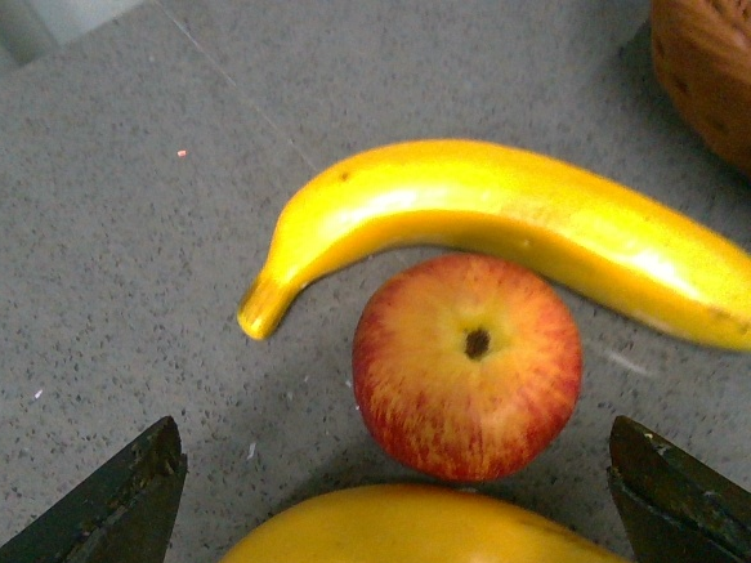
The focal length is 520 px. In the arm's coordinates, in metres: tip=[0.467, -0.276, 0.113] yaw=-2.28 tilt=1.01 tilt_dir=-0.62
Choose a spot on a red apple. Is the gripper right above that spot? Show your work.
Red apple: at (466, 365)
Going straight down, the gripper lands at: (390, 480)
Gap right in the image ≈ 0.022 m
Gap up in the image ≈ 0.025 m
Image right, in the arm's axes = (cos(yaw), sin(yaw)) = (cos(-2.28), sin(-2.28)) = (-0.651, -0.759)
Image up, in the arm's axes = (-sin(yaw), cos(yaw)) = (0.759, -0.651)
Move = gap right × image right + gap up × image up = 0.022 × (-0.651, -0.759) + 0.025 × (0.759, -0.651) = (0.005, -0.033) m
Goal = tip + move = (0.467, -0.276) + (0.005, -0.033) = (0.472, -0.309) m
Length of the move = √(0.005² + (-0.033)²) = 0.033 m
Lined up (within 0.02 m)? 0.033 ≥ 0.02, so no
